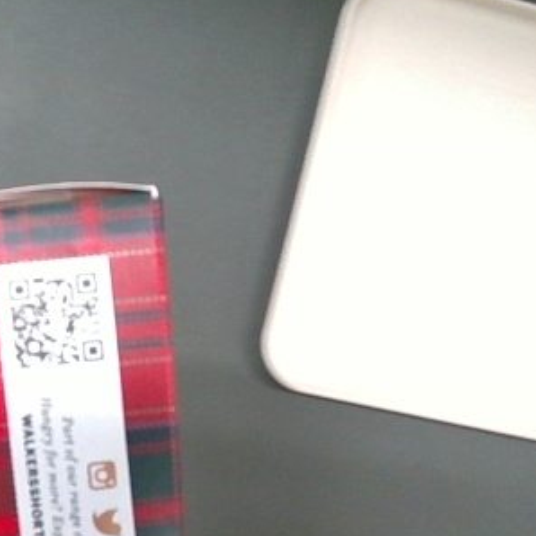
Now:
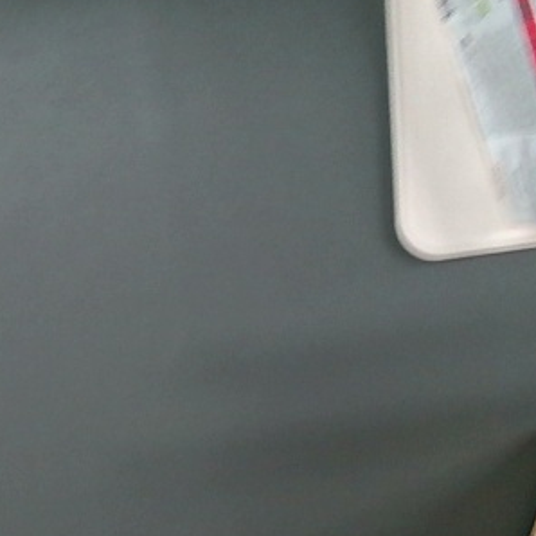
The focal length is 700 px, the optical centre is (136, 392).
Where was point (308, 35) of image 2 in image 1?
[230, 70]
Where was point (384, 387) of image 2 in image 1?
[193, 521]
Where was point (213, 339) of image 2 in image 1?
hidden
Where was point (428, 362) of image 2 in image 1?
[254, 507]
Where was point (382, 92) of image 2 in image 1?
[293, 172]
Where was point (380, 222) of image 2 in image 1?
[247, 322]
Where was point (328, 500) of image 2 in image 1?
out of view
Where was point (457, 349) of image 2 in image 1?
[290, 503]
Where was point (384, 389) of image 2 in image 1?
[193, 523]
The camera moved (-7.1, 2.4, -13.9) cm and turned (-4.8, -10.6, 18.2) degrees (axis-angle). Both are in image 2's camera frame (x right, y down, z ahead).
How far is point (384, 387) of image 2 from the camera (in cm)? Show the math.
In image 1: (193, 521)
Lens distortion: small
Corrected for the turn = (193, 521) rotated by (4.8, 10.6, -18.2) degrees = (353, 420)
Parallax in y = 420 − 387 = 33 px
Pixels from centre = 420 − 392 = 28 px
Depth = (focal length × move down − pixels from centre × move ahead) / parallax = (700 × 2.4 − 28 × (-13.9)) / 33 = (1680 − (-389.2)) / 33 = 2069.2 / 33 = 62.7 cm
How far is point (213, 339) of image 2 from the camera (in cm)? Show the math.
In image 1: hidden, so can't triangulate
Depth by eye ≈ 61.0 cm
